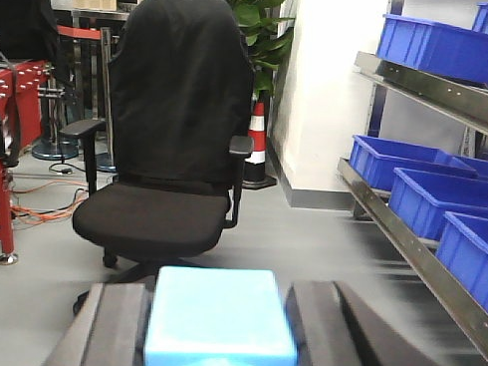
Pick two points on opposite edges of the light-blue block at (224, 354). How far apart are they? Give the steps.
Actual span ≈ 2.6 cm
Endpoints: (144, 354), (296, 354)
Span in pixels = 296 - 144 = 152 px
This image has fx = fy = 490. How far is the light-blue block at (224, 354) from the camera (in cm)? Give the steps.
Distance = focal length * actual span / span in pixels = 490 * 2.6 / 152 = 8.4 cm
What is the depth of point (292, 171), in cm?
283.1
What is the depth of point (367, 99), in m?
2.627
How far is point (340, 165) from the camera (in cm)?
262.4
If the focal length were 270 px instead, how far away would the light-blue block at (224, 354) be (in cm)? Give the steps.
Distance = focal length * actual span / span in pixels = 270 * 2.6 / 152 = 4.6 cm
